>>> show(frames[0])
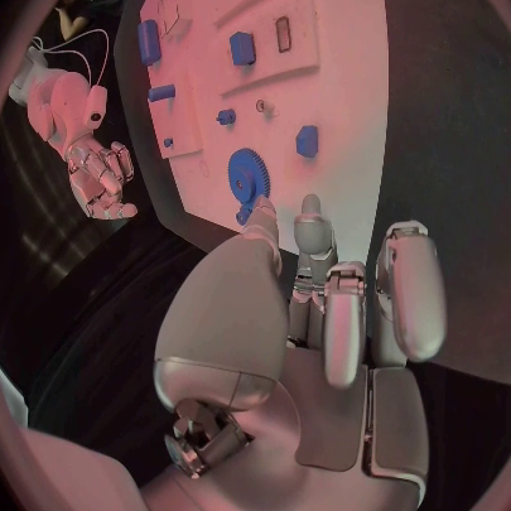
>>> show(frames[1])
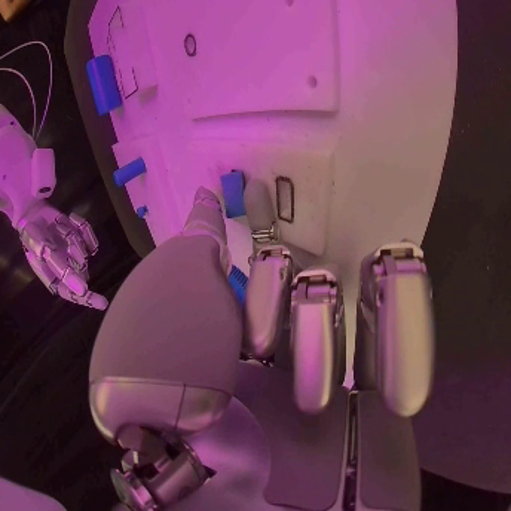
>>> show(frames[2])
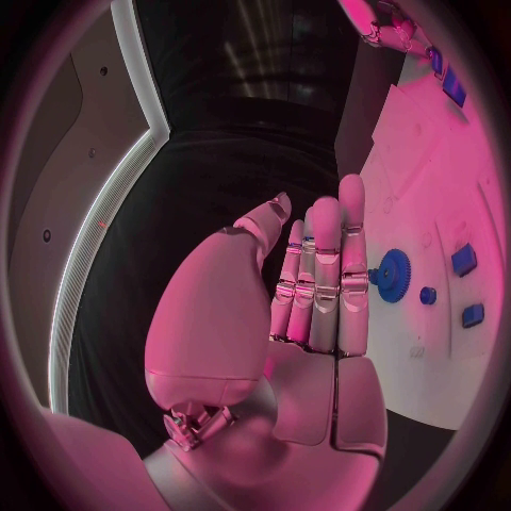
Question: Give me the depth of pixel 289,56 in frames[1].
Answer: roughly 7.2 cm

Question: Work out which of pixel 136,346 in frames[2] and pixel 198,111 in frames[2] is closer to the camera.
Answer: pixel 136,346 in frames[2]

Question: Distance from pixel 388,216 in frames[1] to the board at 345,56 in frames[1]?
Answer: roughly 6.4 cm

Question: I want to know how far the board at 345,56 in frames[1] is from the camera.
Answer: roughly 6.4 cm

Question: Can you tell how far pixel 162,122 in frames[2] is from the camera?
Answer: roughly 99.3 cm

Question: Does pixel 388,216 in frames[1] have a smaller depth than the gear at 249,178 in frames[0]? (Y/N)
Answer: Y

